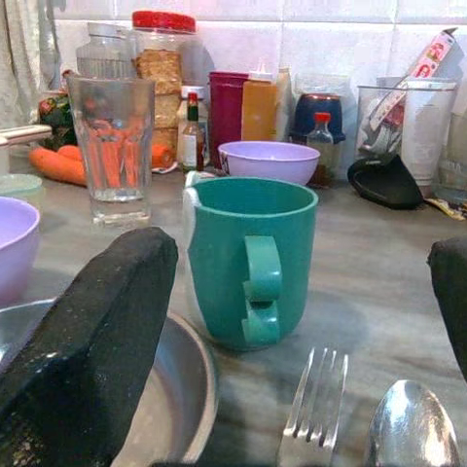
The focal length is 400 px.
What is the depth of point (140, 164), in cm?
40.8
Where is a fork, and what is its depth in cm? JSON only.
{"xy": [309, 433], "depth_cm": 18.6}
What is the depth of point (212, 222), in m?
0.203
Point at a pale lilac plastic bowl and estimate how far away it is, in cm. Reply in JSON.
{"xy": [0, 224], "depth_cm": 28.6}
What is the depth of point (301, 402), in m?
0.204
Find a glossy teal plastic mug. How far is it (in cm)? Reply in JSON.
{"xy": [249, 228], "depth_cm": 19.9}
